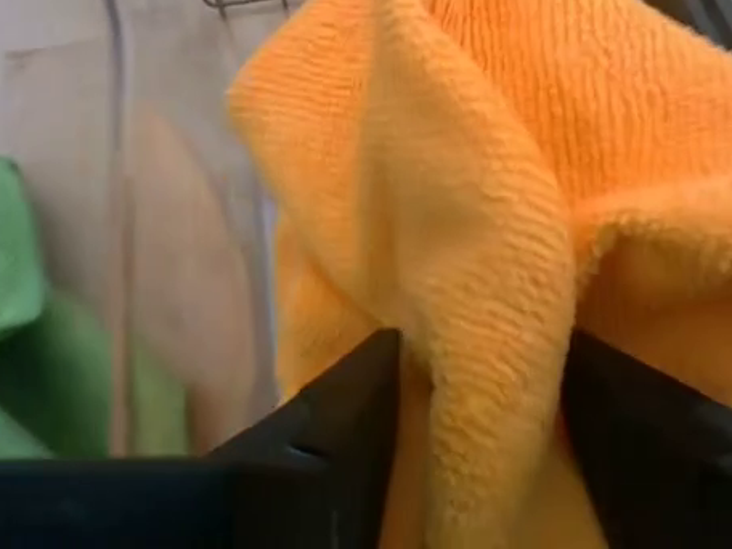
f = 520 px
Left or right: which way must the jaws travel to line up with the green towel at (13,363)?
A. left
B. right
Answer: A
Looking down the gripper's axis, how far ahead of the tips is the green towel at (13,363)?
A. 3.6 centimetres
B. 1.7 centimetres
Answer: B
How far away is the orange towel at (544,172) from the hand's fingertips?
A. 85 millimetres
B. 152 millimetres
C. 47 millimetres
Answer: C
